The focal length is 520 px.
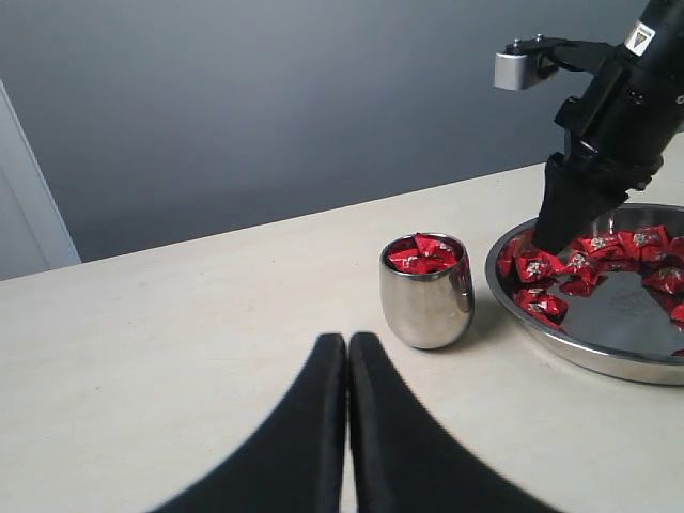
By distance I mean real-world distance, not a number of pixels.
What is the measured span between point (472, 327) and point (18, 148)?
76.5cm

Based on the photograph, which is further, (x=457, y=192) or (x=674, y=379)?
(x=457, y=192)

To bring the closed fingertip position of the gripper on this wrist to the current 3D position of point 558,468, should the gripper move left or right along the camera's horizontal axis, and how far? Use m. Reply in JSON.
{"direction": "right", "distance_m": 0.134}

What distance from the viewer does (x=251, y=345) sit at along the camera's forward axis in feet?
1.604

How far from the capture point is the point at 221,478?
67mm

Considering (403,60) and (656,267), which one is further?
(403,60)

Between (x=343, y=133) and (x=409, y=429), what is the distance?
89.8 centimetres

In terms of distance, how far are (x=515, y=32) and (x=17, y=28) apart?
2.654ft

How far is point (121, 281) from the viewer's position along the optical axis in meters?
0.643

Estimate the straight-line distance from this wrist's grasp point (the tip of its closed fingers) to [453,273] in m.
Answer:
0.301

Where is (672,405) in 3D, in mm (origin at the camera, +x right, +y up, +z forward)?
(224, -116, 357)

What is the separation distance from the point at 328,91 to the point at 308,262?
409 millimetres

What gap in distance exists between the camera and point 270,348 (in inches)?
18.87

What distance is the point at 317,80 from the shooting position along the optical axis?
900 mm

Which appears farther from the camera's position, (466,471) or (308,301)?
(308,301)

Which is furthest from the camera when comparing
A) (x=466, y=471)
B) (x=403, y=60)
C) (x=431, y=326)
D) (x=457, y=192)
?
(x=403, y=60)

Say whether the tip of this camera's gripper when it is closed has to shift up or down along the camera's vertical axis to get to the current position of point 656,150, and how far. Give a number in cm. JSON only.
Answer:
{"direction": "up", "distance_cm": 8.7}

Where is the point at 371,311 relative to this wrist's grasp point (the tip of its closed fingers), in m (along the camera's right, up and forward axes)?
(0.029, -0.045, 0.391)

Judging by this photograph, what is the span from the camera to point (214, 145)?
91.7 centimetres

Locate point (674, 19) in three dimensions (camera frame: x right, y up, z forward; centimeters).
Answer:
(19.9, 12.6, 31.5)

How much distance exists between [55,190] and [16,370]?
1.555 ft

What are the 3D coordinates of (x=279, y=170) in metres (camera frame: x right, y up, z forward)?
(-0.110, 0.113, 0.956)

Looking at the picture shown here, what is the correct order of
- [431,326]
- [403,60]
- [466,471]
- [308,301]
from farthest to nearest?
[403,60]
[308,301]
[431,326]
[466,471]

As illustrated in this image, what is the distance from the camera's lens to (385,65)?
91.2cm

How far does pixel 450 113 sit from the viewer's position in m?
0.984

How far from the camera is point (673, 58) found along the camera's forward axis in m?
0.322

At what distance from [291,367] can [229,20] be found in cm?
60.0
